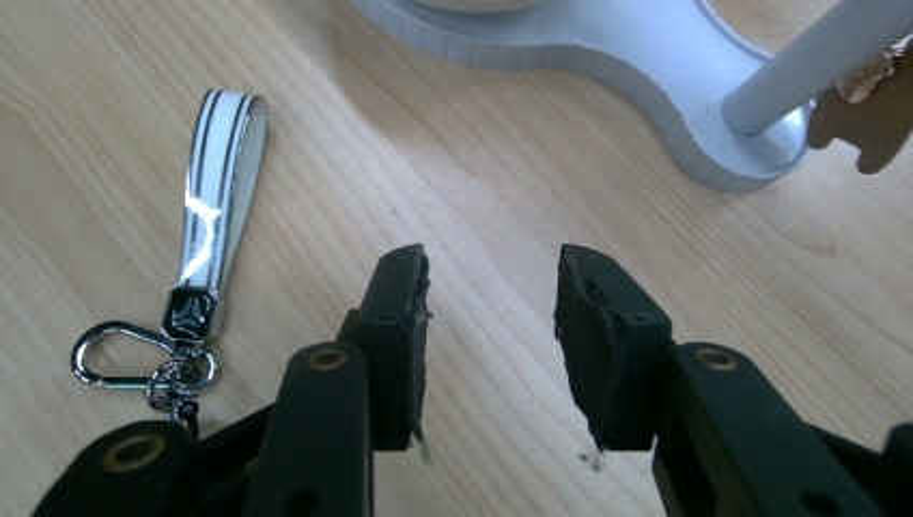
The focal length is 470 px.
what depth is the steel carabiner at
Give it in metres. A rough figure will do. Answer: 0.16m.
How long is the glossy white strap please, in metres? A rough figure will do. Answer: 0.07m.
